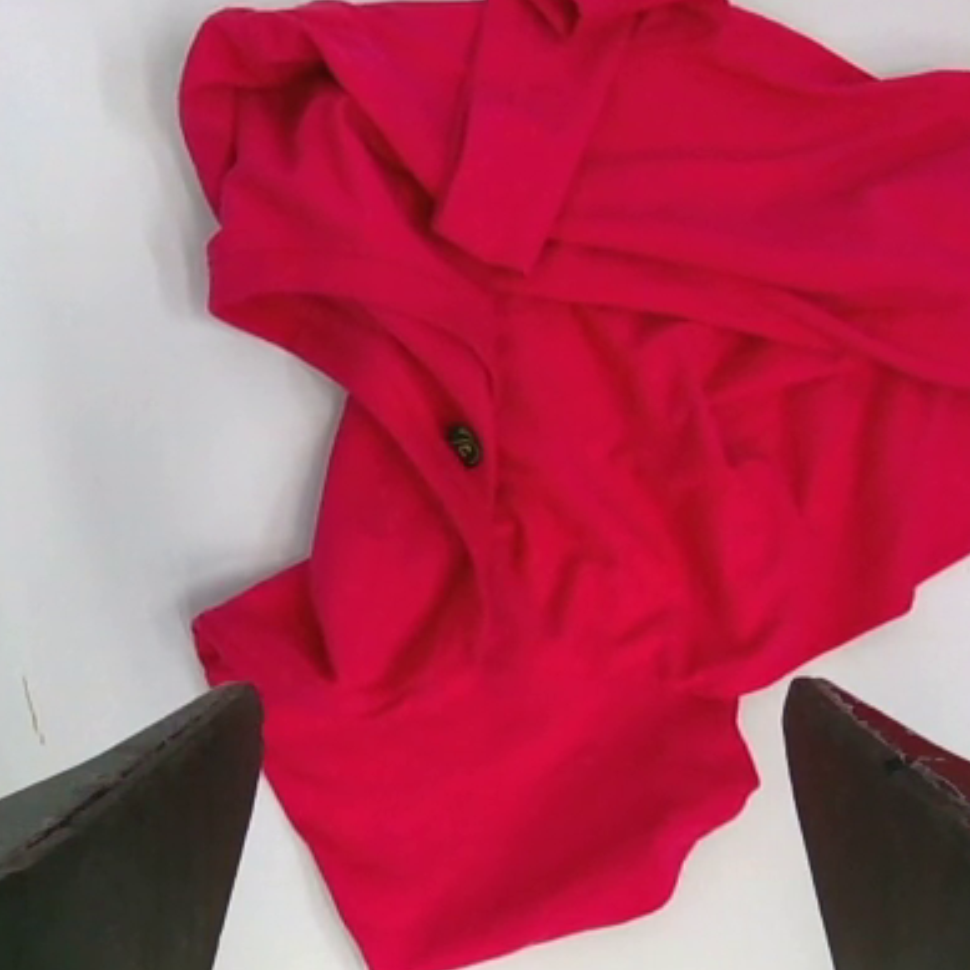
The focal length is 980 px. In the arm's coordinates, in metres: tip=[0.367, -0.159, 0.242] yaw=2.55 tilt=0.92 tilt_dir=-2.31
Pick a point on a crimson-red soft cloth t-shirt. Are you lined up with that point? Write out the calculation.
Crimson-red soft cloth t-shirt: pixel (714, 330)
Going straight down, the gripper lands at: (423, 651)
Offset right in the picture ≈ 0.115 m
Offset up in the picture ≈ 0.124 m
Picture right, in the arm's axes = (cos(yaw), sin(yaw)) = (cos(2.55), sin(2.55)) = (-0.830, 0.558)
Picture up, in the arm's axes = (-sin(yaw), cos(yaw)) = (-0.558, -0.830)
Move = offset right * picture right + offset up * picture up = 0.115 * (-0.830, 0.558) + 0.124 * (-0.558, -0.830) = (-0.165, -0.039) m
Goal = tip + move = (0.367, -0.159) + (-0.165, -0.039) = (0.202, -0.198) m
Distance to move = sqrt((-0.165)^2 + (-0.039)^2) = 0.170 m
Lined up (within 0.02 m)? 0.170 >= 0.02, so no
